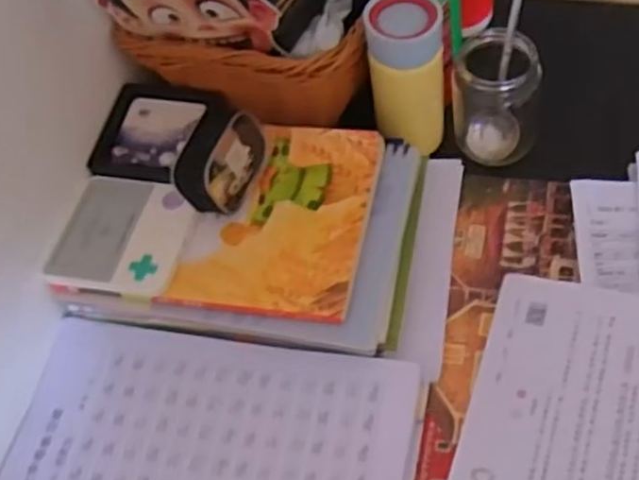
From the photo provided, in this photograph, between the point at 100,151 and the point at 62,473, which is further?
the point at 100,151

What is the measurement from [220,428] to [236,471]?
0.04m

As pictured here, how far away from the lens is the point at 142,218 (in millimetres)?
618

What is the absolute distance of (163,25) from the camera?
609 millimetres

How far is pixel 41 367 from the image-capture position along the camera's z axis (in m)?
0.62

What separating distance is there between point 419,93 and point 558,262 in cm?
18.7

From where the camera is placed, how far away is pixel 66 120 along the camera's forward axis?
0.61m

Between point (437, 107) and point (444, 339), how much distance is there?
8.02 inches

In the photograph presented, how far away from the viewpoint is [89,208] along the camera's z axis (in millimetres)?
634

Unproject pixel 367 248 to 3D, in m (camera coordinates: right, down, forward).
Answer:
(0.038, 0.006, 0.585)

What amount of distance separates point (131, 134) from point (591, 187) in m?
0.40

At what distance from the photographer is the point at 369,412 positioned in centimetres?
56.1

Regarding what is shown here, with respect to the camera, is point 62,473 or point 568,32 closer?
point 62,473

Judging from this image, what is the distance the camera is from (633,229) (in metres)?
0.60

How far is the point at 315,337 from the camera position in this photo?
0.57 meters

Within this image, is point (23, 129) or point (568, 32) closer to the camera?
point (23, 129)

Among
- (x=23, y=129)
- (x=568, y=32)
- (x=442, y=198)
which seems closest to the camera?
(x=23, y=129)

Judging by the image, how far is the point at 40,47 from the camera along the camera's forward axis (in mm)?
570

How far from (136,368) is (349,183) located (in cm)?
22.0

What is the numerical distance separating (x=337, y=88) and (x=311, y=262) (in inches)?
5.95

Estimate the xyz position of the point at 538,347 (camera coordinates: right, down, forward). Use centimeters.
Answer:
(16.9, 8.3, 56.7)

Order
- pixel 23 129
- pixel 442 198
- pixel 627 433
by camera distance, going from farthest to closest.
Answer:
pixel 442 198 → pixel 23 129 → pixel 627 433

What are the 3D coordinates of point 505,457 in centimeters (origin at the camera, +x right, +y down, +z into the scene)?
(13.4, 15.7, 53.5)
